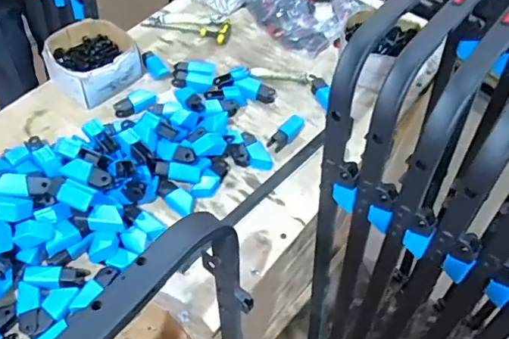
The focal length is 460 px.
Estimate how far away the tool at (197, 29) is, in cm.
107.1
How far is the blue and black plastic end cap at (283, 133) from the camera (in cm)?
87.8
